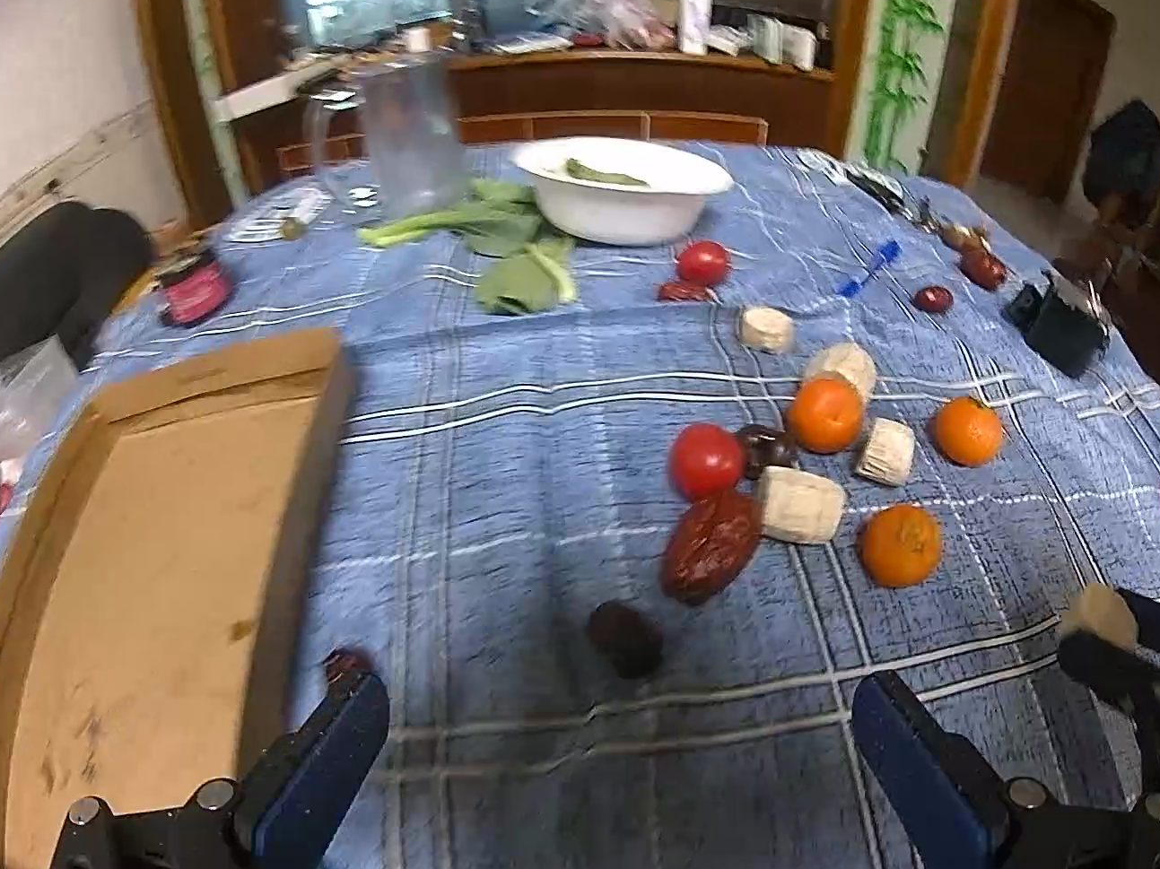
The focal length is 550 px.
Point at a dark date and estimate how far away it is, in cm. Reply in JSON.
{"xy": [625, 638], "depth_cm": 17.1}
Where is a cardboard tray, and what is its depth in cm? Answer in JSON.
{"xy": [159, 537], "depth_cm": 20.1}
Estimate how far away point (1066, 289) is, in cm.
27.3
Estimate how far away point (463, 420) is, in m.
0.248
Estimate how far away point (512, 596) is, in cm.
19.4
